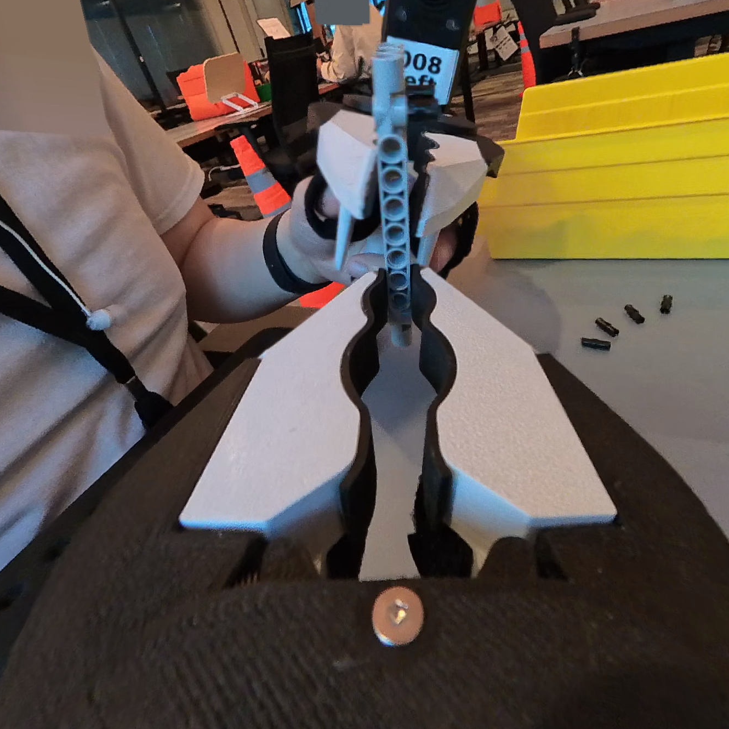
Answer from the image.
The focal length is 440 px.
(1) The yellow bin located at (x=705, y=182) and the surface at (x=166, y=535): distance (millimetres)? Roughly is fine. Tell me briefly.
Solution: My estimate is 333 mm.
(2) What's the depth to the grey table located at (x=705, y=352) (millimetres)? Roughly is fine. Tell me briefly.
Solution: 226 mm from the camera.
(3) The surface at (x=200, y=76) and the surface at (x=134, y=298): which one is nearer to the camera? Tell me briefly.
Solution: Looks like the surface at (x=134, y=298).
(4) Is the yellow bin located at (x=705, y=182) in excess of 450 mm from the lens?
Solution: No.
